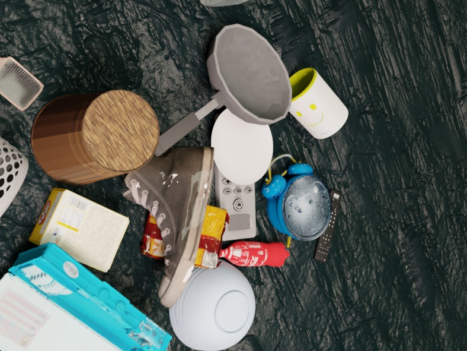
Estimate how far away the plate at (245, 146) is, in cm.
91.5
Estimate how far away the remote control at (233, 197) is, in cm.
92.7
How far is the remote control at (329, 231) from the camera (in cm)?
104.7
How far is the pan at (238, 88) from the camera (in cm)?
84.2
